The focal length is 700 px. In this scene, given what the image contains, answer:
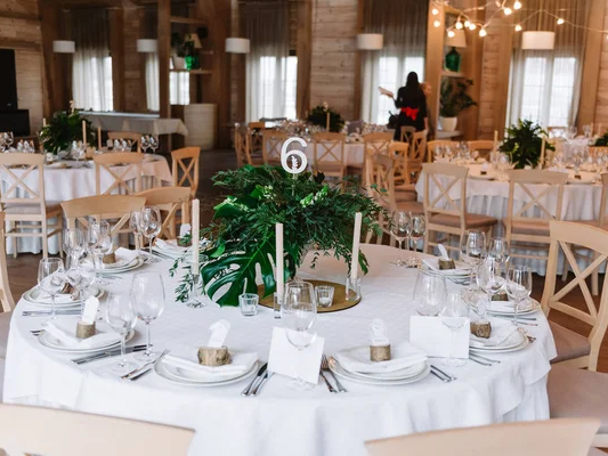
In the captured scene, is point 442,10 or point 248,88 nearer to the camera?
point 442,10

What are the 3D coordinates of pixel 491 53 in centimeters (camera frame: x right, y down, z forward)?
(329, -308, 1237)

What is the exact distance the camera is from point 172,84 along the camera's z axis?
17.4 m

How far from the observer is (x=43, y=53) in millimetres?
15448

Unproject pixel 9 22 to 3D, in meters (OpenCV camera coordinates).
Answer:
(-6.23, -4.36, 14.87)

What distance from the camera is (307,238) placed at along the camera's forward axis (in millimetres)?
2533

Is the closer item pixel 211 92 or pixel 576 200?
pixel 576 200

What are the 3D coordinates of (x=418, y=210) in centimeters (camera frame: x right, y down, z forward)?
(103, -16, 636)

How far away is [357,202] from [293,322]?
0.78 m

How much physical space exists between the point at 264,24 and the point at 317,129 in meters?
6.93

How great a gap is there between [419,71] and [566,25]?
10.5 feet

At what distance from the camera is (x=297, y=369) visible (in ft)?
6.38

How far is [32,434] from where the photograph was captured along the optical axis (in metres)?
1.36

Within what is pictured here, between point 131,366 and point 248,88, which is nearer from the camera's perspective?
point 131,366

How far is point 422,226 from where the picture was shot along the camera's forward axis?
3.24 m

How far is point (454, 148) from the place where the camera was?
7.70 m

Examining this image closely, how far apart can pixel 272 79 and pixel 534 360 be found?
15.1 meters

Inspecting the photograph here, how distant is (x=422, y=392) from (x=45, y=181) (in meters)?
5.24

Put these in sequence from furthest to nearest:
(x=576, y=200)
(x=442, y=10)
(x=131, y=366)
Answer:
(x=442, y=10), (x=576, y=200), (x=131, y=366)

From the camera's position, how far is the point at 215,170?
12421 millimetres

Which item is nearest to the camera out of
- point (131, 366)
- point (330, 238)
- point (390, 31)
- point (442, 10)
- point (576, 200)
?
point (131, 366)

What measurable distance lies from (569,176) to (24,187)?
4678 millimetres

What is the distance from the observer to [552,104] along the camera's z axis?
12777 millimetres
